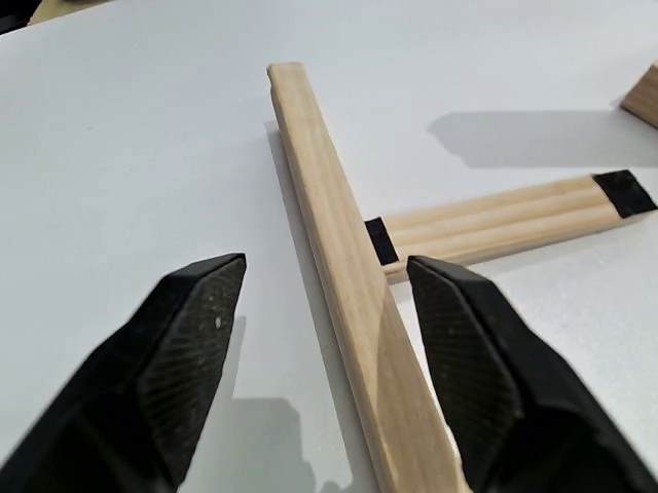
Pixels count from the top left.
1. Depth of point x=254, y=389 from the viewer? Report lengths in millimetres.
131
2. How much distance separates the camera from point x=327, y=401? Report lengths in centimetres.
12.5
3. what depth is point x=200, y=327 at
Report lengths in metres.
0.070
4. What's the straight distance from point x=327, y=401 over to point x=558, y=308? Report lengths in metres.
0.107
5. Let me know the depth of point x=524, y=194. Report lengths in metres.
0.152
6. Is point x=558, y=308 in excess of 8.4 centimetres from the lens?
Yes.
